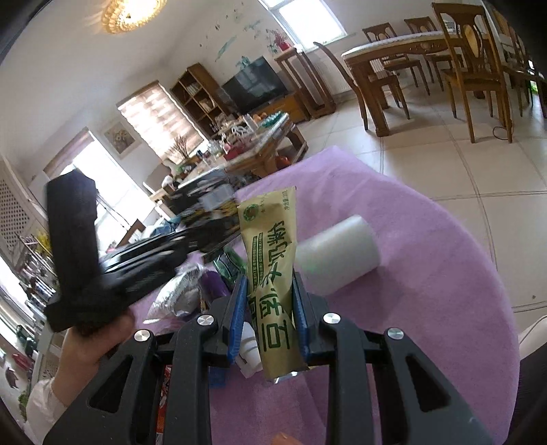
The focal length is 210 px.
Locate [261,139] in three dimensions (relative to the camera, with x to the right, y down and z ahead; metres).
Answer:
(-0.063, -0.731, 1.620)

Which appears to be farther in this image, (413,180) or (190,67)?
(190,67)

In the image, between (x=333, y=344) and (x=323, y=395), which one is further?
(x=323, y=395)

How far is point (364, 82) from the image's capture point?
3.884 feet

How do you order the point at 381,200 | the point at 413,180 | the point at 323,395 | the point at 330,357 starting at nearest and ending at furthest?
1. the point at 330,357
2. the point at 323,395
3. the point at 381,200
4. the point at 413,180

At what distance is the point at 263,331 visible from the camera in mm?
91

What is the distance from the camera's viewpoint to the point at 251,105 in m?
3.08

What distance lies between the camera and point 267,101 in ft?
9.48

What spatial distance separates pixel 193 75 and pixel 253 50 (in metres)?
1.19

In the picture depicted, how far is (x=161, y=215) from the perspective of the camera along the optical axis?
9.459ft

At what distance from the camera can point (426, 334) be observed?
0.07 meters

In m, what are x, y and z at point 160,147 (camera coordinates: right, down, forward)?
(-1.944, -1.473, 3.237)

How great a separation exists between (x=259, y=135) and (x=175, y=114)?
2851 mm

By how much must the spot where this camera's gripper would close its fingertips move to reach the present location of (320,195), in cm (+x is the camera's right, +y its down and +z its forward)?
(4.9, -6.8, 6.9)

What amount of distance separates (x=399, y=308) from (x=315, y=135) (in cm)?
239.2

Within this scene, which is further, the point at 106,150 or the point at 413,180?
the point at 106,150

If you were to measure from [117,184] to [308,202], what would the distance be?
3602mm

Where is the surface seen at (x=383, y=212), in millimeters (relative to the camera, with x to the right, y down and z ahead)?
(82, -12, 135)

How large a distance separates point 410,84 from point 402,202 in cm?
298.0

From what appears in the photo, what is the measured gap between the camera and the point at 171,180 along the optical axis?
2.79m

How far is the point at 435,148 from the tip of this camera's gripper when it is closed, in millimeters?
1514

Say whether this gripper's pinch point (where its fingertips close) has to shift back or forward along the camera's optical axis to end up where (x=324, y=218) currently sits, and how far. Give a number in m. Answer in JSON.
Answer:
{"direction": "forward", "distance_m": 0.047}

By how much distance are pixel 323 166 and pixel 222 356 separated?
0.22 m

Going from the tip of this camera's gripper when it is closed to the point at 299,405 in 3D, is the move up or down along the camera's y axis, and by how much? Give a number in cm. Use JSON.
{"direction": "down", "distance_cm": 6.1}

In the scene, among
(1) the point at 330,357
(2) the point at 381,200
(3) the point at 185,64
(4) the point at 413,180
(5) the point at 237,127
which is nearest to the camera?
(1) the point at 330,357

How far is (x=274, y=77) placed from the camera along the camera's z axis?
2.50 metres

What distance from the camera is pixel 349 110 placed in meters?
2.17
